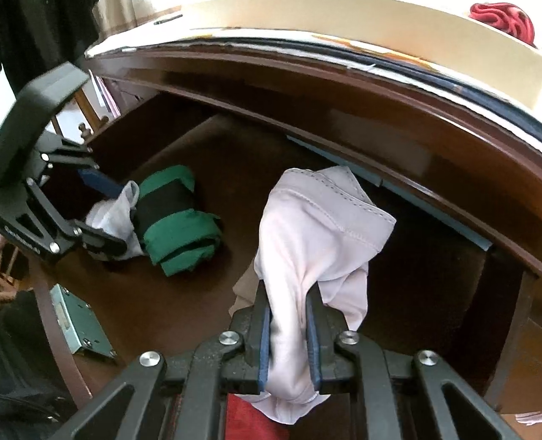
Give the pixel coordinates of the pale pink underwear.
316,238
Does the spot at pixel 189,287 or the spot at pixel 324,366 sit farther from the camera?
Of the spot at pixel 189,287 and the spot at pixel 324,366, the camera is farther from the spot at pixel 189,287.
